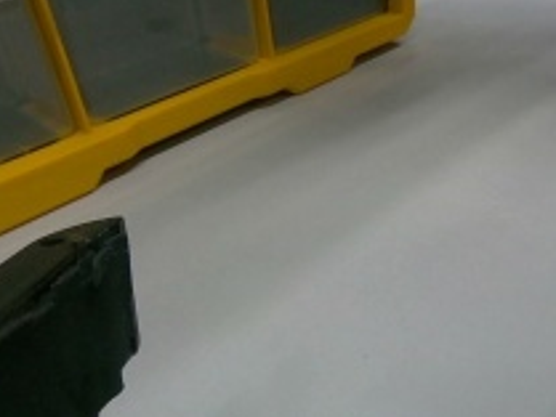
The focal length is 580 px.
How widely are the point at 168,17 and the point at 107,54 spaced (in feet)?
0.126

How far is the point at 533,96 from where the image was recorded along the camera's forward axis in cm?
33.5

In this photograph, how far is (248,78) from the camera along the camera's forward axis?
34.7 centimetres

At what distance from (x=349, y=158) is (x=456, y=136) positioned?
60mm

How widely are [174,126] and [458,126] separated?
0.156 m

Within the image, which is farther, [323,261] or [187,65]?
[187,65]

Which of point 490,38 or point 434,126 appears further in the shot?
point 490,38

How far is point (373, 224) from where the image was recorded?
0.816 ft

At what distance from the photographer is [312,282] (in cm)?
22.2

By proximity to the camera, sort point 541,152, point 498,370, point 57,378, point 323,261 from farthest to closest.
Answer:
point 541,152
point 323,261
point 498,370
point 57,378

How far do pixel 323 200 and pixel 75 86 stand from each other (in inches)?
5.09

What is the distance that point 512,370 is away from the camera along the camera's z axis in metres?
0.174

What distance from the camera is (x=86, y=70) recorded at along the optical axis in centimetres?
29.4

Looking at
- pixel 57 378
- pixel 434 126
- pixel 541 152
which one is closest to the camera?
pixel 57 378

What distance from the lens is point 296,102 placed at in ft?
1.202

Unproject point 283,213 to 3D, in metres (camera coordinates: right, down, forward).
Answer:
(0.003, 0.002, 0.265)

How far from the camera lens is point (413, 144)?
303mm

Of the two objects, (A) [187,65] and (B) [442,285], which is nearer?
(B) [442,285]

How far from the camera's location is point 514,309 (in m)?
0.195

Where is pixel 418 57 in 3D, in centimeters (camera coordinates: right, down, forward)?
(10.3, -11.1, 41.3)

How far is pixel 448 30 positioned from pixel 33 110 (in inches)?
12.48

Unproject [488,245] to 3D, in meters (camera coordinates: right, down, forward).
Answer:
(0.085, 0.015, 0.225)

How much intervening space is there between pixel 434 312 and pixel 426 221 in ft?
0.181
